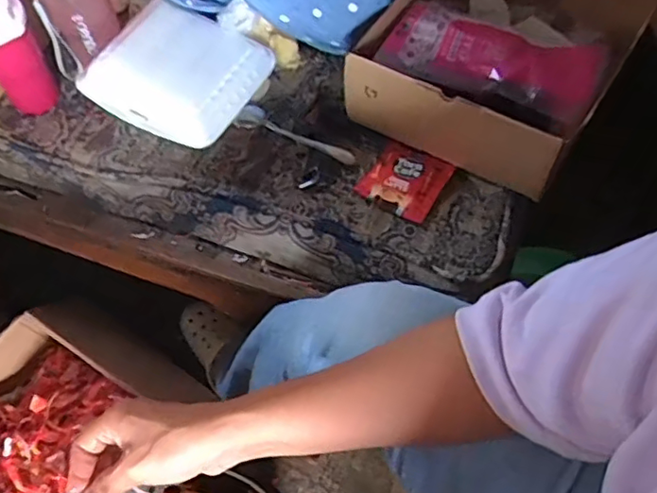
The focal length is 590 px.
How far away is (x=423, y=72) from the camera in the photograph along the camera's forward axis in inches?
26.70

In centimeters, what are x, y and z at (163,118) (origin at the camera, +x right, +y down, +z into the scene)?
(-18.6, -14.2, 66.7)

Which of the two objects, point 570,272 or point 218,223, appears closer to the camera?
point 570,272

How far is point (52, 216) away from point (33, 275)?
0.268 meters

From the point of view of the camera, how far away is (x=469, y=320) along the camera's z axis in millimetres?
414

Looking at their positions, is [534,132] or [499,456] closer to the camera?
[499,456]

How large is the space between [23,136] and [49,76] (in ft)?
0.270

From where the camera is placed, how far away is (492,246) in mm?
642

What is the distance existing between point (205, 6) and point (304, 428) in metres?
0.551

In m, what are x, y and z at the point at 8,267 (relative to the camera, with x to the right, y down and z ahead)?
(-0.527, 0.036, 0.949)

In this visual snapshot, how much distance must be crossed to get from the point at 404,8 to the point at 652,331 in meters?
0.581

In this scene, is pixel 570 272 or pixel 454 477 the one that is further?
pixel 454 477

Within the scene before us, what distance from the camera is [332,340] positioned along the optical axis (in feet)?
1.657

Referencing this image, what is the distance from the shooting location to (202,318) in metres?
0.939

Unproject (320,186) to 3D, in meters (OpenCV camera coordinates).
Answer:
(-0.009, -0.068, 0.689)

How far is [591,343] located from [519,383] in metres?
0.072

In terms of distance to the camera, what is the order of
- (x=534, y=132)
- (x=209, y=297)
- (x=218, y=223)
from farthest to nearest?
(x=209, y=297), (x=218, y=223), (x=534, y=132)

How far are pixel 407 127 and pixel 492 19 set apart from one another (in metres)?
0.239

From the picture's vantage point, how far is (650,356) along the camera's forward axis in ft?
0.874

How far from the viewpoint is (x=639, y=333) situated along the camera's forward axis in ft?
0.889

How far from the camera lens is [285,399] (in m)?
0.397

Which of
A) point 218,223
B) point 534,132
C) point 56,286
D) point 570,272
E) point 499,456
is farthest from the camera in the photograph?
point 56,286

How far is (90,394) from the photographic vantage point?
0.830 m
